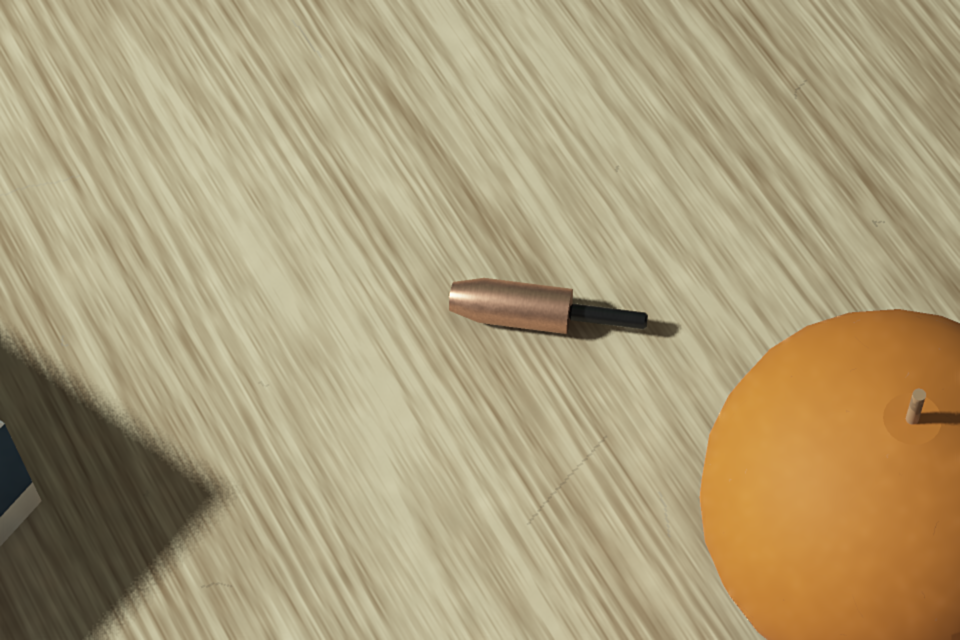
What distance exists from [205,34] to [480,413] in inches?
5.03

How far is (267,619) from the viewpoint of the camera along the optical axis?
0.50 meters

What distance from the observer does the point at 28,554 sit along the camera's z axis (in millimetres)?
512

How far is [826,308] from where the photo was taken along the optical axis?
1.758 feet

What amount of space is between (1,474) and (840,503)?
18.0 cm

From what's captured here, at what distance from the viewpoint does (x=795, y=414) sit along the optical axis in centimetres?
44.9

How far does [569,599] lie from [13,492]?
12.3cm

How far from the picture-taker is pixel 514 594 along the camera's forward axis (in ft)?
1.65

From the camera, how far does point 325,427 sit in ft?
1.72

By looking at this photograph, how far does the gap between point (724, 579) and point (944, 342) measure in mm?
65

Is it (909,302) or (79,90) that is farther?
(79,90)

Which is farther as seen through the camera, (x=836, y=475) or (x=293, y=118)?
(x=293, y=118)

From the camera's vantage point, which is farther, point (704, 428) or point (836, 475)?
point (704, 428)

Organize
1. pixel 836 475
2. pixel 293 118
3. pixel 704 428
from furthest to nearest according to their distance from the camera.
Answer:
pixel 293 118
pixel 704 428
pixel 836 475

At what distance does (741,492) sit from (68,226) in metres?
0.19

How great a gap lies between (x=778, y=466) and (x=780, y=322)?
9.3 centimetres

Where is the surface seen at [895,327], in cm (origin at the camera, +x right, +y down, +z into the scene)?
(8.3, 0.1, 45.9)

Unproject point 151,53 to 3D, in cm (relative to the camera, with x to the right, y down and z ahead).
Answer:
(-8.2, -6.7, 57.7)

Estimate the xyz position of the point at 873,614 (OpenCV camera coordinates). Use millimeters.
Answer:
(75, 56, 442)

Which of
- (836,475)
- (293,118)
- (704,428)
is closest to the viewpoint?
(836,475)

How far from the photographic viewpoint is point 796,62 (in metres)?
0.57

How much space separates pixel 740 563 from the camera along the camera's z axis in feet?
1.50

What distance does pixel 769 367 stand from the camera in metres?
0.46
